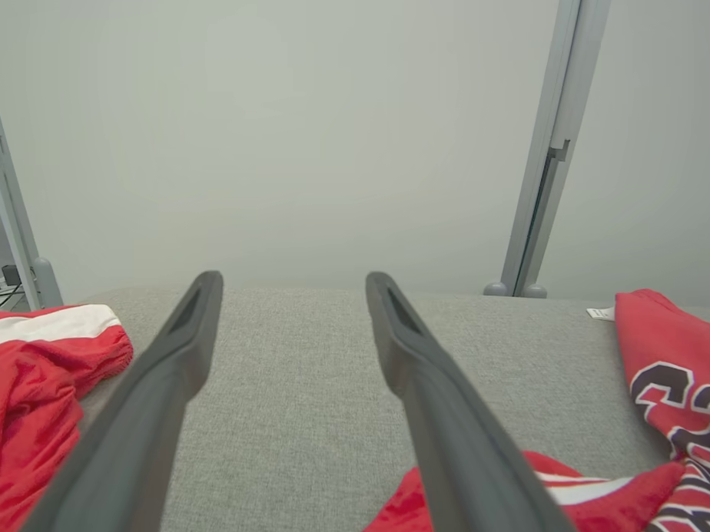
closest to cam between point (446, 318) and point (99, 104)?
A. point (99, 104)
B. point (446, 318)
B
Say the depth of point (335, 62).
A. 589 millimetres
B. 283 millimetres
A
How far into the scene is point (462, 132), counting from the camera?
A. 1133 millimetres
B. 633 millimetres
B
